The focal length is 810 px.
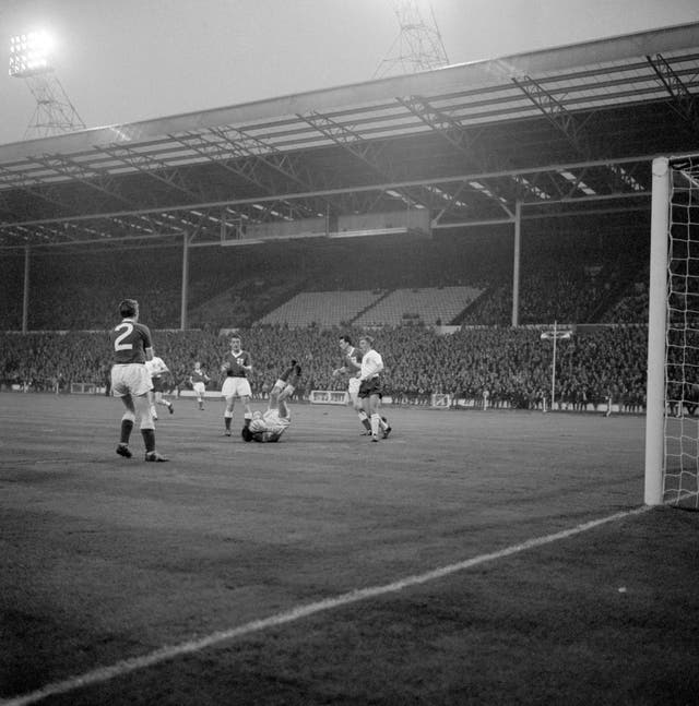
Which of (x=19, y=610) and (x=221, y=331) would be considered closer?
(x=19, y=610)

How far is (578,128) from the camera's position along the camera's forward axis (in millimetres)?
32062

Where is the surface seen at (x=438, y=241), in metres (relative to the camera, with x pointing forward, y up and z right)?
(51.16, 7.01, 5.60)

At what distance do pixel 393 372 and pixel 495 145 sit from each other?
1105cm

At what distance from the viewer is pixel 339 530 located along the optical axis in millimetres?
5863

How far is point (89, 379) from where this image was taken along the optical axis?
45.8 meters

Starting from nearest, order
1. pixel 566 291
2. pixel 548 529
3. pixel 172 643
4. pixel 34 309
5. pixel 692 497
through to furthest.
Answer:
1. pixel 172 643
2. pixel 548 529
3. pixel 692 497
4. pixel 566 291
5. pixel 34 309

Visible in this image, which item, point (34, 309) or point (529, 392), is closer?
point (529, 392)

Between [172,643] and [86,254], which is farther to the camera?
[86,254]

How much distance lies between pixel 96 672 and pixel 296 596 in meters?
1.24

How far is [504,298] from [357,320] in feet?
27.7

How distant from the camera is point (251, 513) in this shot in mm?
6617

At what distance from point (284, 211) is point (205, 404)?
1798 cm

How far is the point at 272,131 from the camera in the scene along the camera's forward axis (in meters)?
34.8

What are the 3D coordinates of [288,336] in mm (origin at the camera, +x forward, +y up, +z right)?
(42719, 861, -3184)

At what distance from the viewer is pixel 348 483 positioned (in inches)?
337

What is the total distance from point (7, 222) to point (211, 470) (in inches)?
1877

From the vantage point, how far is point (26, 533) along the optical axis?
18.3 feet

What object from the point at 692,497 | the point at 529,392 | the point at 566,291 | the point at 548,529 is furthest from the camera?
the point at 566,291

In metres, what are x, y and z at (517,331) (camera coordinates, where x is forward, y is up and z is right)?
(36.75, 0.99, 7.58)

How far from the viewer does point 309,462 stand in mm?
10828

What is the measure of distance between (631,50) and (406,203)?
18299 mm

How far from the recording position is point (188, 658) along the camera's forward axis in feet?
10.4
